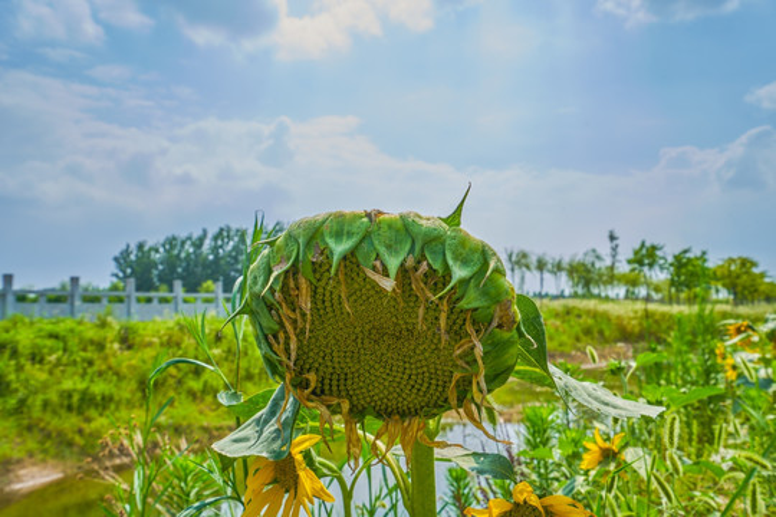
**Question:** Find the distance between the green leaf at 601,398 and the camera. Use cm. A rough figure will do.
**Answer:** 59 centimeters.

